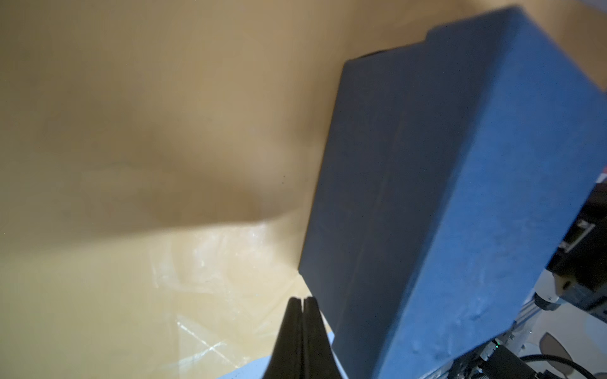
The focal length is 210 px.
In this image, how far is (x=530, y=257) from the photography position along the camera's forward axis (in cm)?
11.5

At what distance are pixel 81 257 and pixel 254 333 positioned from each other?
0.369 ft

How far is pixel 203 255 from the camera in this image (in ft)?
0.389

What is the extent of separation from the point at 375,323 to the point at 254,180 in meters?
0.086

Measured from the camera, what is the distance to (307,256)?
140 mm

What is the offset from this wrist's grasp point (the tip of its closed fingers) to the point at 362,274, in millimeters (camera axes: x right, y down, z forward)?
(29, -14, 4)

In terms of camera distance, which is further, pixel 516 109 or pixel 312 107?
pixel 312 107

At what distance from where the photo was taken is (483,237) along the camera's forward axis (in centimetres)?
8.6

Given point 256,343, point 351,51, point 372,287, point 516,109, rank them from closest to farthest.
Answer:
point 516,109 < point 372,287 < point 351,51 < point 256,343

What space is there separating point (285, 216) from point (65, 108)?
10.5cm

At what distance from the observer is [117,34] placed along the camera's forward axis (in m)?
0.078

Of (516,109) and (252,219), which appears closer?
(516,109)

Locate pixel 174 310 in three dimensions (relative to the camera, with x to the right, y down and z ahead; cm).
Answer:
(-7.4, 6.6, 12.2)

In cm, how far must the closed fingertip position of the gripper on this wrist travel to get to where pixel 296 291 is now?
6.8

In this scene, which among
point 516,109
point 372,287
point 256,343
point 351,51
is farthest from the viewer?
point 256,343

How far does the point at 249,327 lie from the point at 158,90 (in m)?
0.146

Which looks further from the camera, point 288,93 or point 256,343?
point 256,343

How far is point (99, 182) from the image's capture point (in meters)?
0.089

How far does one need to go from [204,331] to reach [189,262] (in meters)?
0.051

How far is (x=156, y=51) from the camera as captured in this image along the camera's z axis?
8.4 centimetres

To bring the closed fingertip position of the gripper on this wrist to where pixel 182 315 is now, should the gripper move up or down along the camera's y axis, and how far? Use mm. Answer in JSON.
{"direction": "down", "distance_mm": 19}

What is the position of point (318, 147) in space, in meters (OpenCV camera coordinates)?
(0.009, -0.023, 0.127)

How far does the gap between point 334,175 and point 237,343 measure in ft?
0.431

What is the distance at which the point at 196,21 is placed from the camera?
0.282 feet

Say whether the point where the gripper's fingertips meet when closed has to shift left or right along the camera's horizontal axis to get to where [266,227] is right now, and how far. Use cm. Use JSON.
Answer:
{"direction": "left", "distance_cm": 2.1}

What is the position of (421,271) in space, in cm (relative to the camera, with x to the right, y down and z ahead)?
(4.4, 2.8, 7.8)

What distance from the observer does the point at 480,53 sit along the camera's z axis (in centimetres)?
6.1
